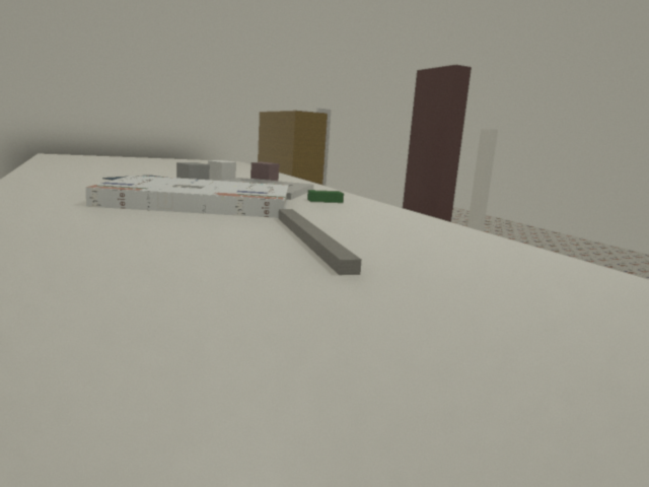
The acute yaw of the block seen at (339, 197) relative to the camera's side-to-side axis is 13 deg.
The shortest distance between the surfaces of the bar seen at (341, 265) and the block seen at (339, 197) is 157 millimetres.
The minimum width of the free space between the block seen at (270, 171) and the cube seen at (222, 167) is 32 millimetres.
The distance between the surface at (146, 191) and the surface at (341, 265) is 313 millimetres.
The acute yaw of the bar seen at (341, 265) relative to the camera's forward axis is 18 deg.
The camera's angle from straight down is 77 deg.
